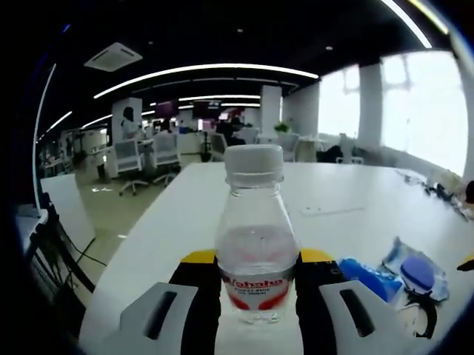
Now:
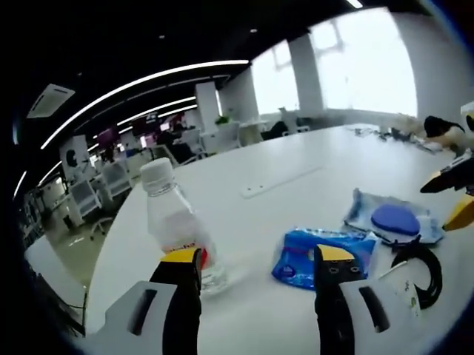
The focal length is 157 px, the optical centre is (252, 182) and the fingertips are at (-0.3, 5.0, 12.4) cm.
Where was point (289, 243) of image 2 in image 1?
[344, 270]
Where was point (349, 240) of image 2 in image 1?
[382, 278]
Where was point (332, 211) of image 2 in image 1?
[373, 251]
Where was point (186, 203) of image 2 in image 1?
[288, 220]
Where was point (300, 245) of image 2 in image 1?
[352, 273]
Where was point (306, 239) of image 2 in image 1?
[356, 268]
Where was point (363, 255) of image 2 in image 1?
[389, 291]
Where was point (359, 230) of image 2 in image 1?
[390, 272]
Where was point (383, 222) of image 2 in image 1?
[409, 272]
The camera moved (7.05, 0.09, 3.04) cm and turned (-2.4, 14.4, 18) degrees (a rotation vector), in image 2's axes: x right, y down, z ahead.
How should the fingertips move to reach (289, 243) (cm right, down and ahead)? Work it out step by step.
Same point in image 1: (344, 270)
Lens distortion: too large to triangulate
Estimated depth ≈ 19.4 cm
Right of the camera ≈ 5.0 cm
Down from the camera ≈ 8.2 cm
From the fingertips = (right, down, depth) - fingertips = (5.0, 8.2, 19.4) - (-0.3, 5.0, 12.4) = (5.3, 3.2, 7.0) cm
Is that point where the fingertips would close? no
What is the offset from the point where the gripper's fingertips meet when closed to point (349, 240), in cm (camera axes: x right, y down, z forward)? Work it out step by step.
Same point in image 1: (382, 278)
Lens distortion: too large to triangulate
Estimated depth ≈ 18.1 cm
Right of the camera ≈ 13.8 cm
Down from the camera ≈ 8.3 cm
From the fingertips = (right, down, depth) - fingertips = (13.8, 8.3, 18.1) - (-0.3, 5.0, 12.4) = (14.1, 3.3, 5.7) cm
Is that point where the fingertips would close? no
